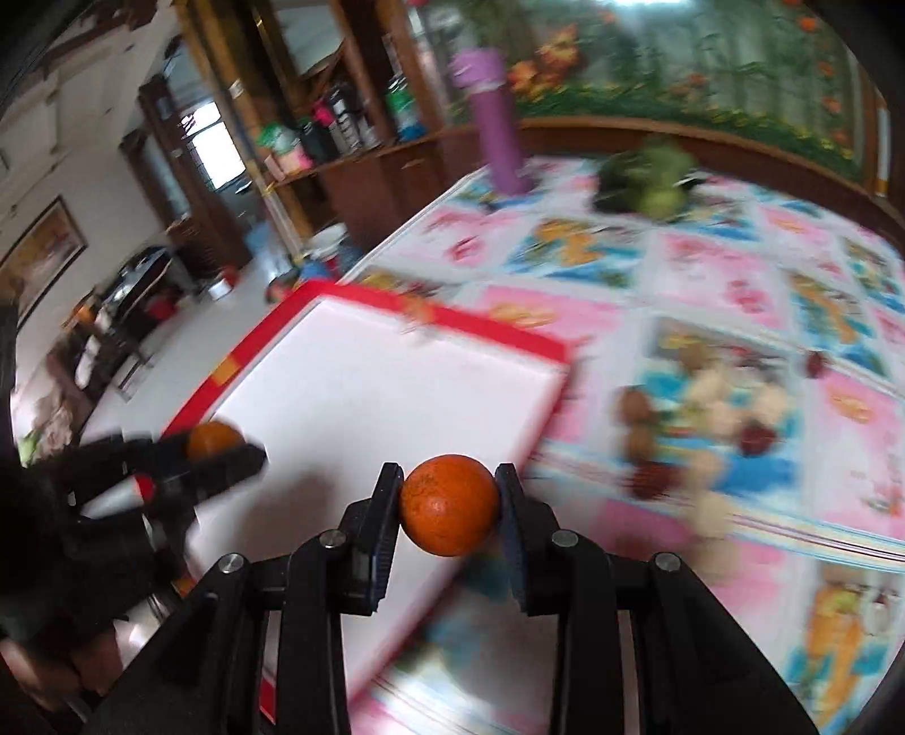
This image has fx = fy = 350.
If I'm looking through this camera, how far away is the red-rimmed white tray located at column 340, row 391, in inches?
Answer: Around 9.7 inches.
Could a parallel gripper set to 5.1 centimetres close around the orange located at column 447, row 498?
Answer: yes
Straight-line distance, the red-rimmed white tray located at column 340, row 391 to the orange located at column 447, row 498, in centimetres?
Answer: It's about 16.9 centimetres.
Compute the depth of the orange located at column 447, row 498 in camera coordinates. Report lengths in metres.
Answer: Around 0.098 metres.
